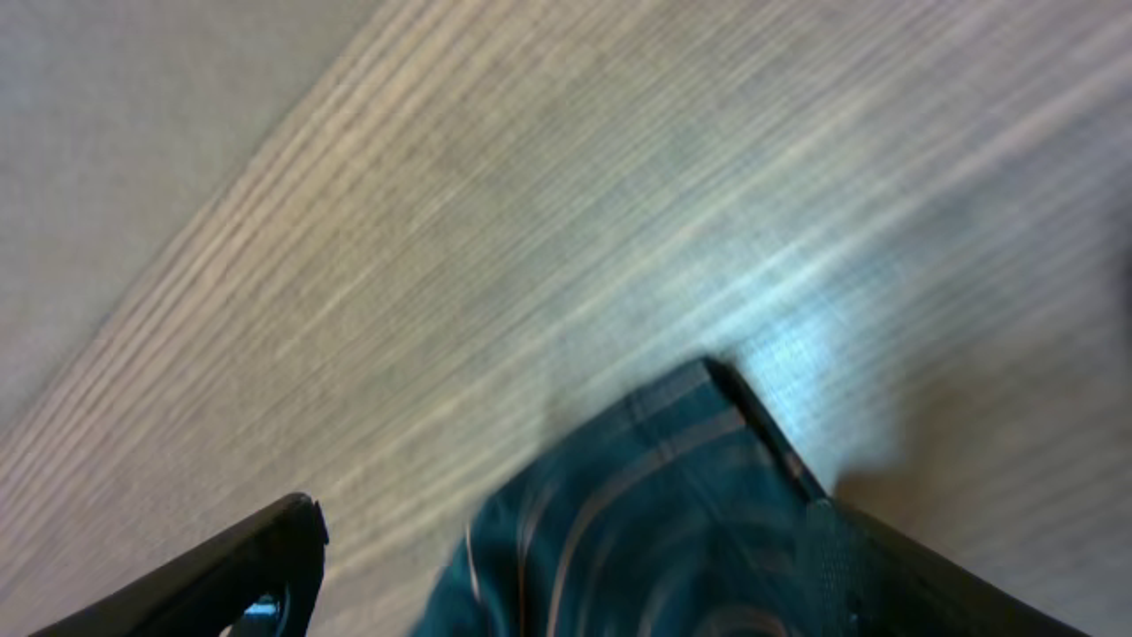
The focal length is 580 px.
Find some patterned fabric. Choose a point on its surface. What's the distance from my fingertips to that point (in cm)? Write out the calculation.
Where the fingertips would meet: at (559, 527), depth ≈ 9.5 cm
Patterned fabric: at (630, 540), depth ≈ 13.9 cm
Forward = object depth − fingertip depth = 13.9 − 9.5 = 4.4 cm
Right of the fingertips ≈ 1.7 cm
Down from the fingertips ≈ 2.0 cm
Total distance = √(forward² + right² + down²) = √(4.4² + 1.7² + 2.0²) = 5.1 cm
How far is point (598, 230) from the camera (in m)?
0.15
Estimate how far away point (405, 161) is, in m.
0.19
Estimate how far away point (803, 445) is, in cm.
12.4
